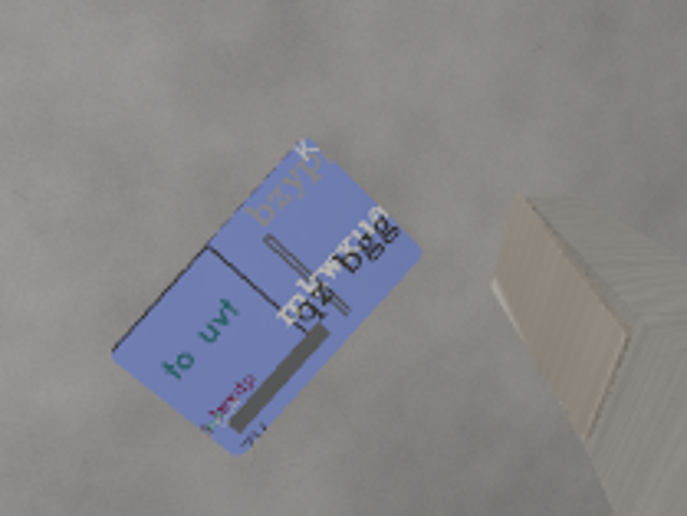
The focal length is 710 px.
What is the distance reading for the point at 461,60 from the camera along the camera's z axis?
22.0 cm

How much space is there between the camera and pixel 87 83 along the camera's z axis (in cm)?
17.9

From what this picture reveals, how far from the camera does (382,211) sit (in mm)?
221

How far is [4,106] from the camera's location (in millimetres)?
172

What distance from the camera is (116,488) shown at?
211mm

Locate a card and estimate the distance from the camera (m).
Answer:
[267, 300], 0.214 m

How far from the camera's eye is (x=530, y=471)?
0.27 m

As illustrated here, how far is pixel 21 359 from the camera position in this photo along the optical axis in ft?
0.62

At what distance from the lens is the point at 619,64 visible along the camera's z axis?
0.24m
